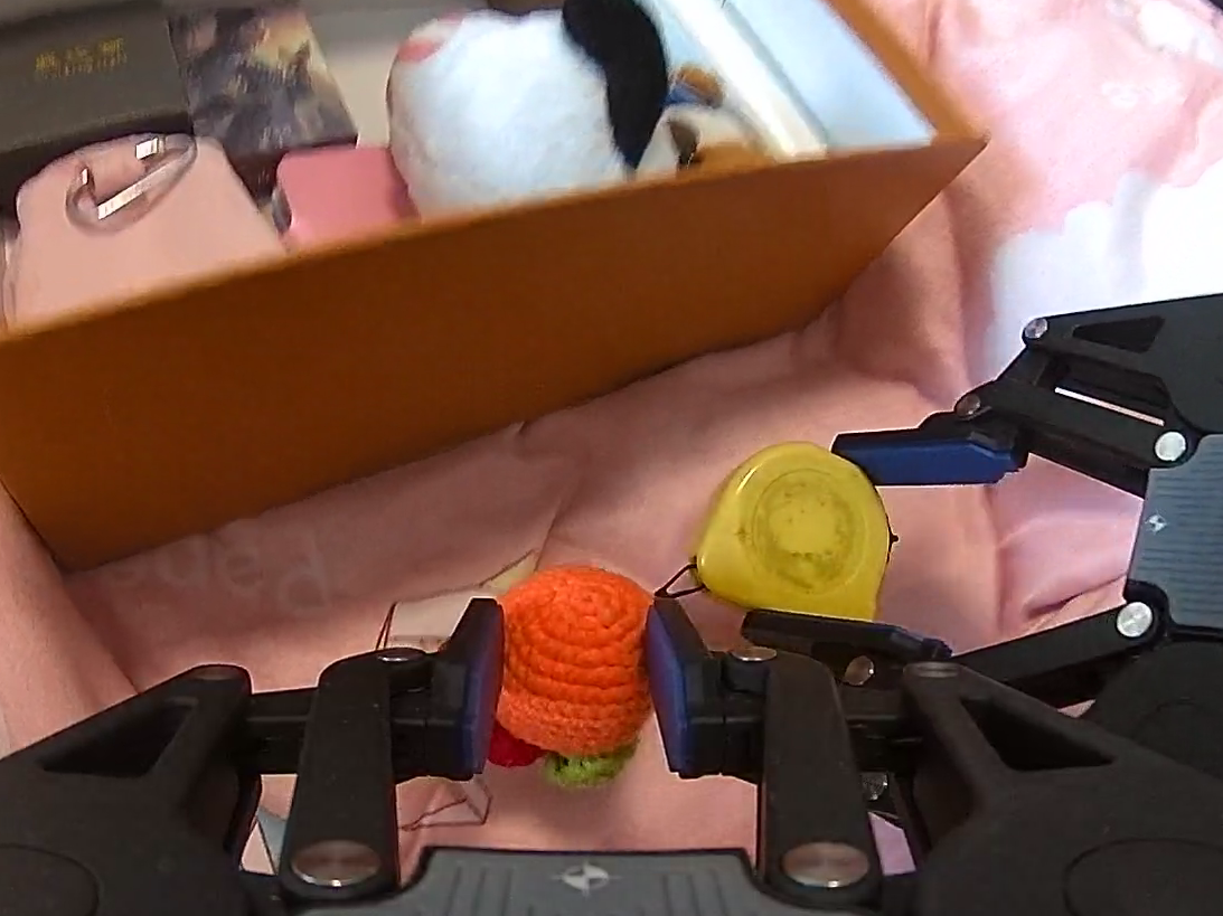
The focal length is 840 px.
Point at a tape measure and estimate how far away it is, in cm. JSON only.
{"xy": [795, 531], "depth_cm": 21.3}
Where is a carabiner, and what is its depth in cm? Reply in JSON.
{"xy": [119, 205], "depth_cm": 20.8}
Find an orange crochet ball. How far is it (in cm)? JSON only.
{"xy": [573, 651], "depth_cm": 14.6}
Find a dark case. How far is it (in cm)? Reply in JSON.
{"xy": [78, 84], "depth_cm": 22.5}
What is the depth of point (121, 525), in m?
0.18
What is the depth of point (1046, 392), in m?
0.18
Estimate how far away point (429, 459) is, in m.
0.25
